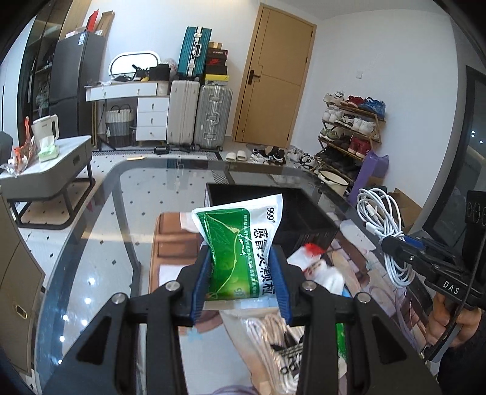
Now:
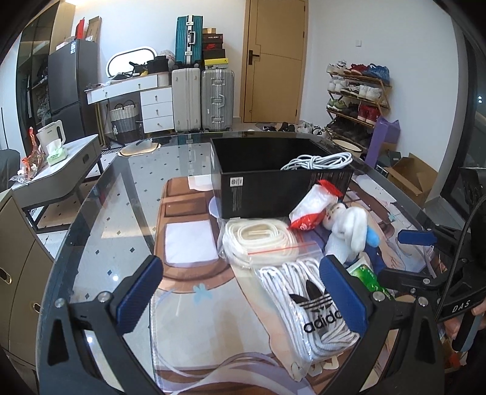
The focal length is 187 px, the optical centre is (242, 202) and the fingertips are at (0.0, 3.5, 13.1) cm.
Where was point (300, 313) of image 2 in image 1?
[278, 359]
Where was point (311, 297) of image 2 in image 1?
[287, 345]
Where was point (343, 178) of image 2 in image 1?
[328, 236]
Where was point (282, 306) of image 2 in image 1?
[263, 352]
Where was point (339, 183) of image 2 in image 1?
[323, 241]
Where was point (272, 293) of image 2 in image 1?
[255, 341]
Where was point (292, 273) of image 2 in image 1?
[273, 324]
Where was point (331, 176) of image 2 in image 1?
[317, 236]
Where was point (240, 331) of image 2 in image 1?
[227, 368]
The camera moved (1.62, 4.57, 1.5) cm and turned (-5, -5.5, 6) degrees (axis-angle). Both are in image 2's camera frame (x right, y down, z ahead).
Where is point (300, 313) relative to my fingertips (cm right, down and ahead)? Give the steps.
In image 1: (278, 359)
Lens distortion: too large to triangulate
Depth ≈ 11.5 cm
Right of the camera ≈ 4.3 cm
Down from the camera ≈ 8.2 cm
Offset = (right, down, depth) − fingertips = (4.3, 8.2, 11.5) − (0.0, 3.5, 13.1) = (4.3, 4.7, -1.6) cm
Would closing now pinch that exact spot? no
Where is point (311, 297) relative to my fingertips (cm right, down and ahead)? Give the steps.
In image 1: (287, 345)
Lens distortion: too large to triangulate
Depth ≈ 12.7 cm
Right of the camera ≈ 5.5 cm
Down from the camera ≈ 7.5 cm
Offset = (right, down, depth) − fingertips = (5.5, 7.5, 12.7) − (0.0, 3.5, 13.1) = (5.5, 4.0, -0.4) cm
Would closing now pinch that exact spot? no
